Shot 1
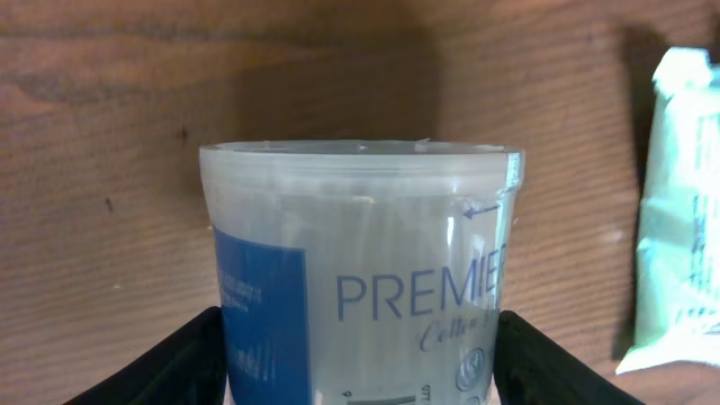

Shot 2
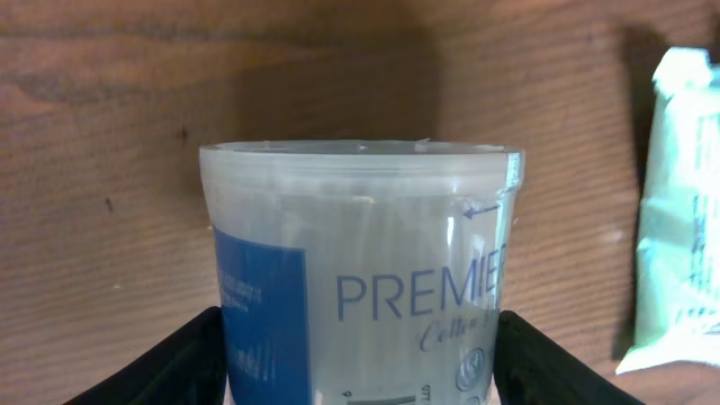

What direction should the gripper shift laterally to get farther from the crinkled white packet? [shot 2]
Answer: left
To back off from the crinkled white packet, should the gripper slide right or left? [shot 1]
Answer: left
